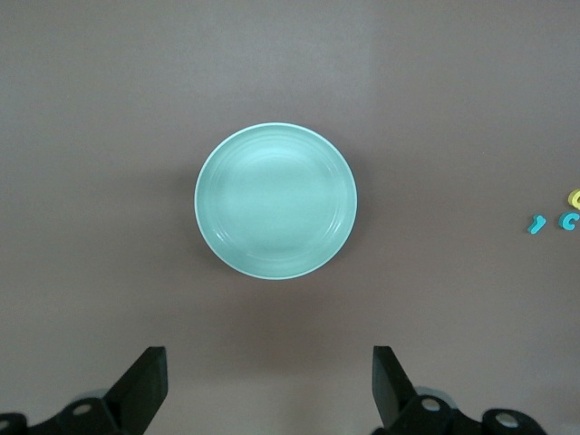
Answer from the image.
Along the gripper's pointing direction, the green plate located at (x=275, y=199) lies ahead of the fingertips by 29.2 cm.
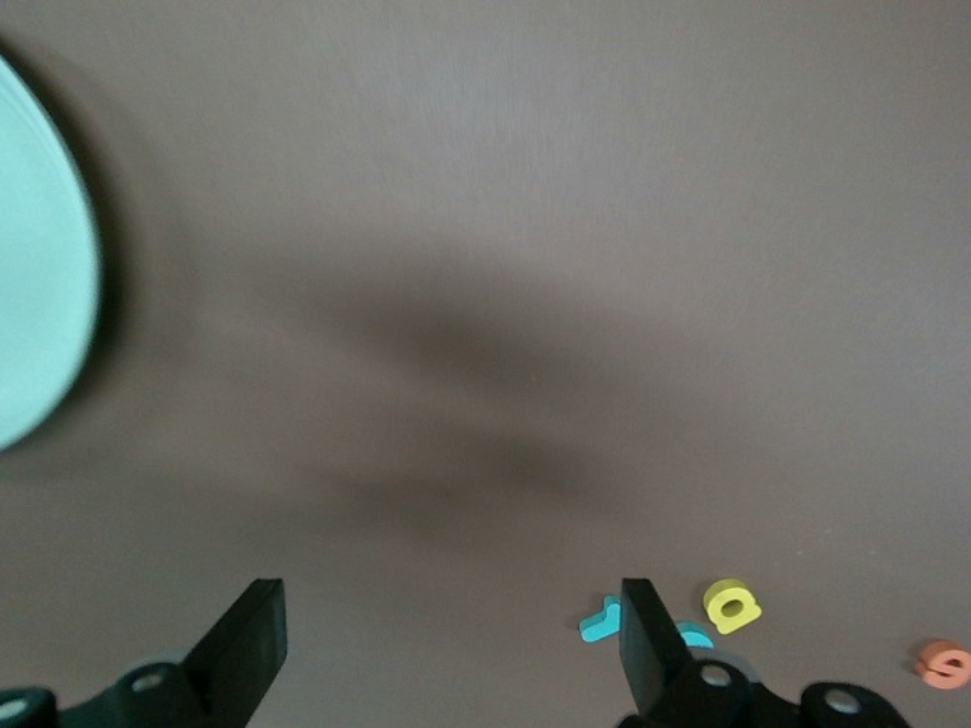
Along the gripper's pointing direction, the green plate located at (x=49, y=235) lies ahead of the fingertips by 8.6 cm.
